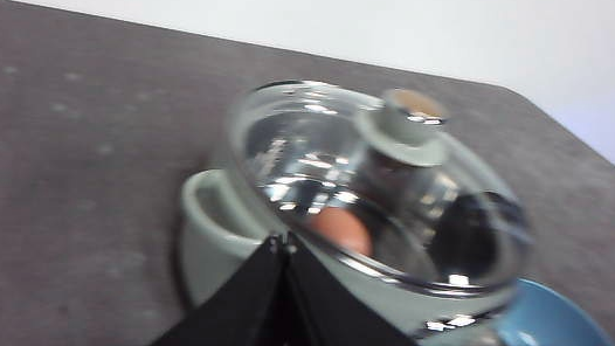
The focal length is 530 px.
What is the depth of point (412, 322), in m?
0.305
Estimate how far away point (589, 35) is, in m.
1.167
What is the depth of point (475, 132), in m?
0.898
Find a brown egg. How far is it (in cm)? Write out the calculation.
Position in the image: (343, 229)
Opposite edges: (317, 214), (371, 242)
Span in pixels = √((371 - 317)² + (242 - 214)²) = 61 px
Actual span ≈ 4.8 cm
Depth = focal length × actual span / span in pixels = 530 × 4.8 / 61 = 41.7 cm
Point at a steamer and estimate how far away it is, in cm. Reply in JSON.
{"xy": [250, 234], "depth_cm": 31.7}
